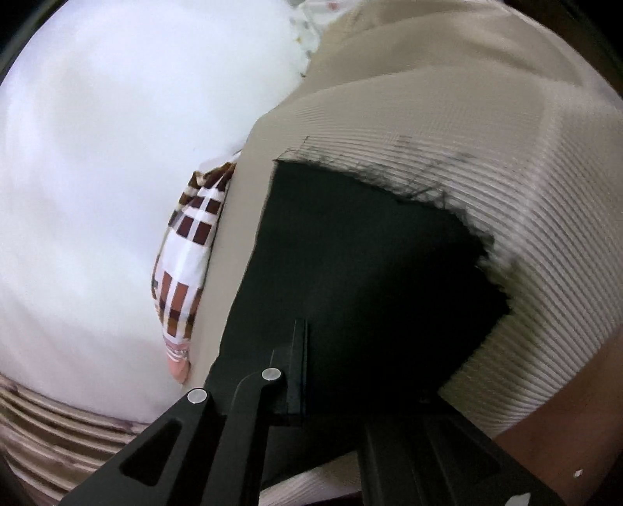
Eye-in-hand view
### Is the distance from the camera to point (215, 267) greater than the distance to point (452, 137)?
Yes

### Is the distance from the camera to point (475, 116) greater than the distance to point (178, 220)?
No

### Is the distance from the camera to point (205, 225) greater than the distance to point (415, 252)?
Yes

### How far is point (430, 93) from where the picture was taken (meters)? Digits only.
0.095

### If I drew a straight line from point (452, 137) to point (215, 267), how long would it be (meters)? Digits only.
0.451

